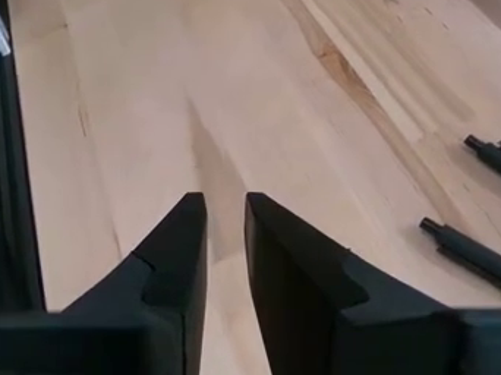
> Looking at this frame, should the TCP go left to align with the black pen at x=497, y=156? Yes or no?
no
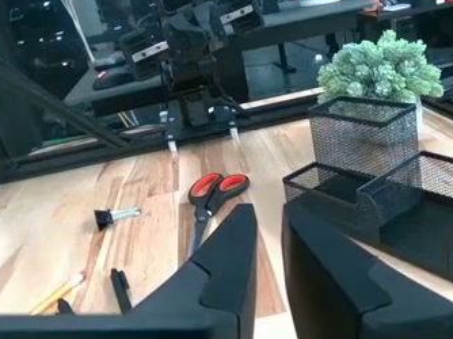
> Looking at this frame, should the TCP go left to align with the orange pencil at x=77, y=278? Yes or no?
yes
